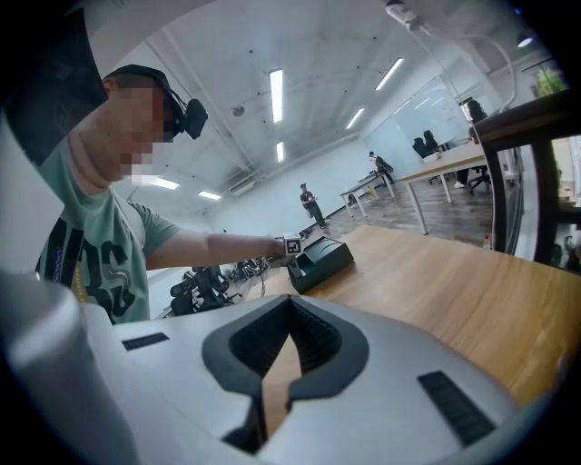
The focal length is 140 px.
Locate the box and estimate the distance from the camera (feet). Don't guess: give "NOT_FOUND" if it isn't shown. (x=320, y=262), 1.6 ft
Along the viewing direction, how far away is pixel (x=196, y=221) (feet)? 15.6 ft
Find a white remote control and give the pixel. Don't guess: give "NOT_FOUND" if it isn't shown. NOT_FOUND
